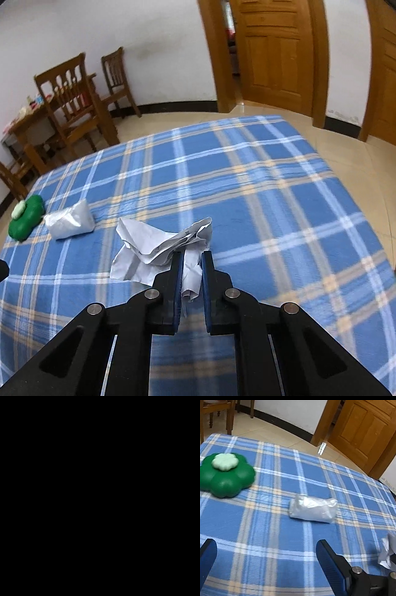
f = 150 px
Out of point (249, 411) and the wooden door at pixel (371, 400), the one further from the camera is point (249, 411).
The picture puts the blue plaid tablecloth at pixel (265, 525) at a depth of eighteen centimetres.
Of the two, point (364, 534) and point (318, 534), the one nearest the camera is point (318, 534).
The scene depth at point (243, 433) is one hundred forty-five centimetres.
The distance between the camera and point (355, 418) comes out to one hundred sixty-five centimetres.
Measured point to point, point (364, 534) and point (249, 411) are two hundred thirty-two centimetres apart.
